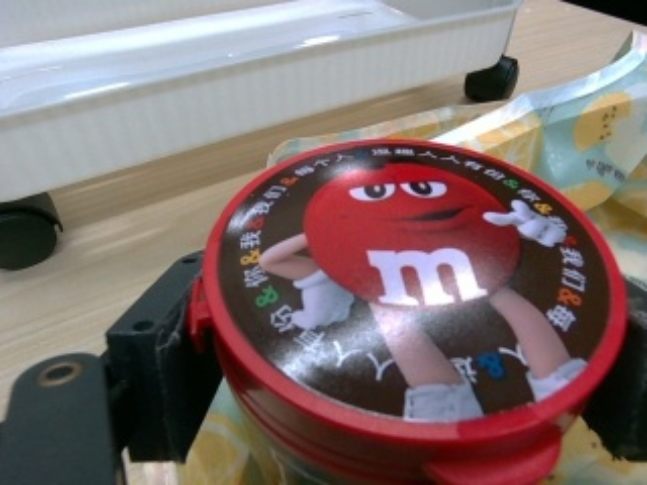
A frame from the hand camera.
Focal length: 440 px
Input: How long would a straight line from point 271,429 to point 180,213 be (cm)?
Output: Approximately 19.0 cm.
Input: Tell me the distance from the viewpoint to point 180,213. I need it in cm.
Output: That's 23.6 cm.
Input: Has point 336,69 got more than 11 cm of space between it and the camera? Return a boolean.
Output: true
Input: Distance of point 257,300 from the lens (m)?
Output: Somewhere near 0.069 m.
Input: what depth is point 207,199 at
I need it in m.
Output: 0.244 m or so.
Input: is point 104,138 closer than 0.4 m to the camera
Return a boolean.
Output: true
